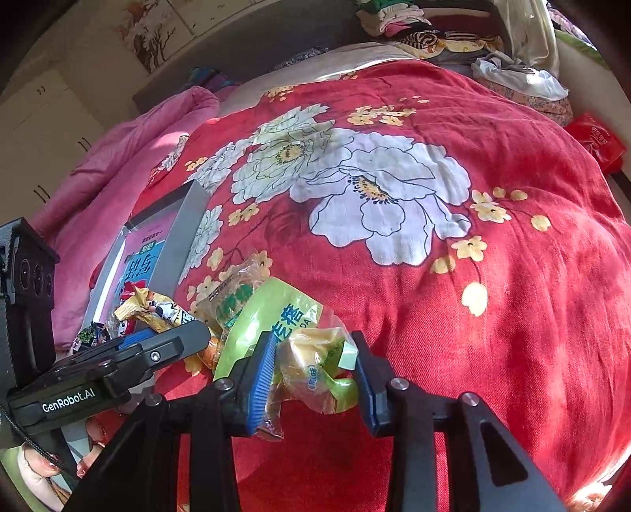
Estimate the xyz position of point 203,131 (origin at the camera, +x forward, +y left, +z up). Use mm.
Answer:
(548, 312, 411)

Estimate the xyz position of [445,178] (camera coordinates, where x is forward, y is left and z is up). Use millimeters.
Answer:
(157, -103, 75)

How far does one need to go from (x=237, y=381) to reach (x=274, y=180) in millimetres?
213

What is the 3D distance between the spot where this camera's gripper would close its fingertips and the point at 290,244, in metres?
0.079

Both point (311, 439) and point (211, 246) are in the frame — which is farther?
point (211, 246)

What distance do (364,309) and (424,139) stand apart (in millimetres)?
159

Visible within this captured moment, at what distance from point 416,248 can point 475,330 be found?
0.214 ft

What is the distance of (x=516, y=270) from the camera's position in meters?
0.103

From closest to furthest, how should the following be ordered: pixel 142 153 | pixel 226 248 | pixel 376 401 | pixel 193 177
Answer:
pixel 376 401 < pixel 226 248 < pixel 193 177 < pixel 142 153

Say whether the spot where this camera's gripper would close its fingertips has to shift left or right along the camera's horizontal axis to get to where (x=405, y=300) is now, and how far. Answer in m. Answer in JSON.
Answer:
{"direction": "right", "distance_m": 0.052}

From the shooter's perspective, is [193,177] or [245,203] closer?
[245,203]

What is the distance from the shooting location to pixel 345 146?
7.91 inches

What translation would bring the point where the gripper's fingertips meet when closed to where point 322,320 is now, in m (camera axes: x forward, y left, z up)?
(0.005, -0.004, 0.012)

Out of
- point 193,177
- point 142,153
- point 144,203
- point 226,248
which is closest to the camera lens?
point 226,248

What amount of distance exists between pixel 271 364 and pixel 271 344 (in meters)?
0.010

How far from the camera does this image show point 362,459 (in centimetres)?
9.0

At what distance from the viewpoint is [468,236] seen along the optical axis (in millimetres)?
131

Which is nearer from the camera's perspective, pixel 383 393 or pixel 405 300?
pixel 383 393

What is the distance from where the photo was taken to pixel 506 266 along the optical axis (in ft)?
0.353

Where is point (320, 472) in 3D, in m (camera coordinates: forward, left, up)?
(0.094, -0.004, -0.101)

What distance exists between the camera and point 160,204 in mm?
328

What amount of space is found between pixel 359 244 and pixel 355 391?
0.097 metres

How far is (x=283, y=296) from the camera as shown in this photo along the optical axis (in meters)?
0.140

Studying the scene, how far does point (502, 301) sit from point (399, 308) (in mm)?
61

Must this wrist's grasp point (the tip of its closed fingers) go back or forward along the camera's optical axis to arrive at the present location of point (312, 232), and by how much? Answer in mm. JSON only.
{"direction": "forward", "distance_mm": 44}

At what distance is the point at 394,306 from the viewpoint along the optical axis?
0.133 metres

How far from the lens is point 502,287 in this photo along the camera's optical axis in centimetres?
10.4
